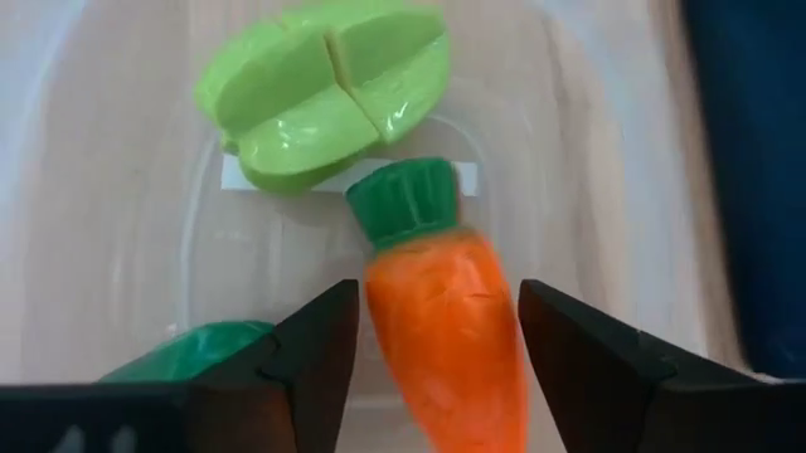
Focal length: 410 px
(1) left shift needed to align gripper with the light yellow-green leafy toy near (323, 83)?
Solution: Yes.
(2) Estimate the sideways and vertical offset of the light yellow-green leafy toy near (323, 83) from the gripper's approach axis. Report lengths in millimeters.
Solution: In the gripper's own frame, pointing the fingers straight at the light yellow-green leafy toy near (323, 83) calls for a shift of 30 mm to the left and 55 mm up.
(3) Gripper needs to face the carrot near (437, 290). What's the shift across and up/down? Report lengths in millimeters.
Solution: Move 3 mm to the left and 10 mm up.
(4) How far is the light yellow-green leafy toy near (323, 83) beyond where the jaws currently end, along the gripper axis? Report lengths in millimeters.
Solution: Roughly 9 mm.
